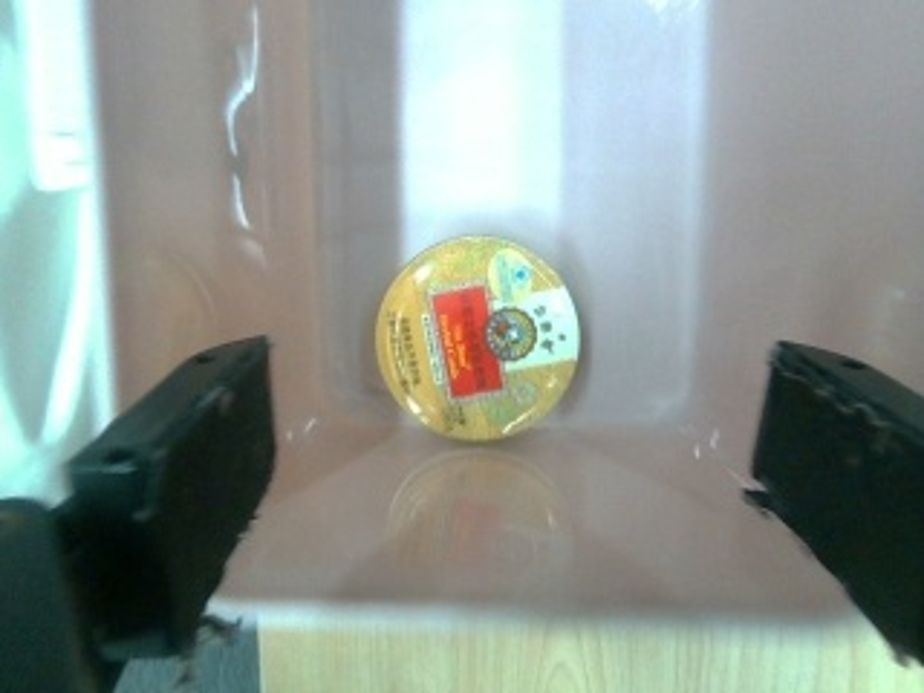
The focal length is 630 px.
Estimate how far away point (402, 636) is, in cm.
25.8
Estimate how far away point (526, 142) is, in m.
0.229
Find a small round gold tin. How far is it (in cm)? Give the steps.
Location: (480, 336)
Endpoints: (407, 267), (548, 408)
Span in pixels = √((548 − 407)² + (408 − 267)²) = 199 px
True span ≈ 6.7 cm
Depth = focal length × true span / span in pixels = 630 × 6.7 / 199 = 21.2 cm
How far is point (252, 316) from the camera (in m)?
0.241
